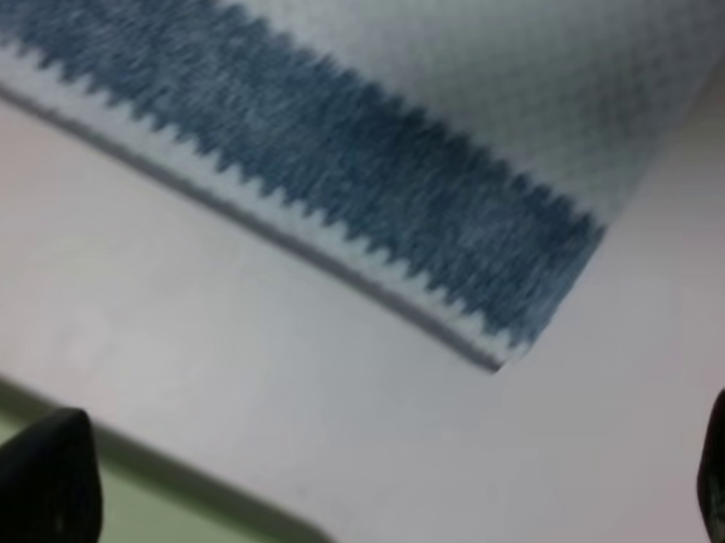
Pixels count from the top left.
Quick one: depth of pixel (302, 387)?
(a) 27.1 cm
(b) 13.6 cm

a

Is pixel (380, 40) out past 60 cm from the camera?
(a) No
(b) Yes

a

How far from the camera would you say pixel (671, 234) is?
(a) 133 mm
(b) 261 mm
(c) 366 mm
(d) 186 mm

b

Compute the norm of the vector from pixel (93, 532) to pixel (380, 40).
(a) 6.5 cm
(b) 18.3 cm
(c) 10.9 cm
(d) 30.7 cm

b

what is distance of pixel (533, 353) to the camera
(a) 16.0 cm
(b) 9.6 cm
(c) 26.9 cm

c

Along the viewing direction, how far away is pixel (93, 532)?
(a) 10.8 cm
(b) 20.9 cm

a

